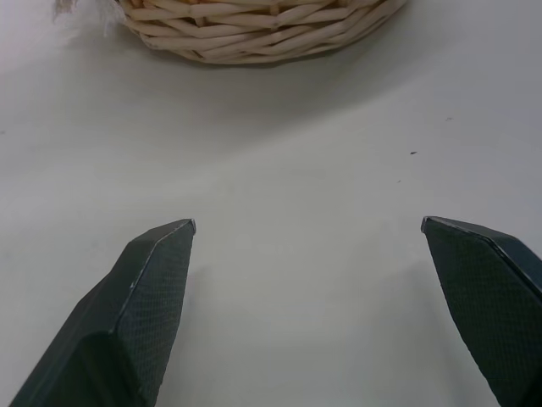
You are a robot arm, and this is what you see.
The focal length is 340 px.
Q: What's the as-the-crow-flies distance from pixel (513, 353) to pixel (490, 307), in centimetres? Round it. Number only.
A: 1
Q: What's the as-the-crow-flies distance from pixel (218, 42) to pixel (507, 249), in centimetres? Round it. Number only.
A: 15
Q: What's the as-the-crow-flies distance from pixel (312, 151) to pixel (152, 47), in centimetres? Round it. Number only.
A: 11
Q: Tell me which of pixel (312, 151) and pixel (433, 217) is more distant from the lens.
A: pixel (312, 151)
Q: Camera distance of pixel (152, 47), in centimetres? Round it. Number only.
A: 18
Q: Check which of pixel (513, 353) and pixel (218, 42) is farther from the camera.
A: pixel (218, 42)
Q: How far away from the viewer does pixel (507, 249) sit, in centimetres? Round it. Number only.
A: 7
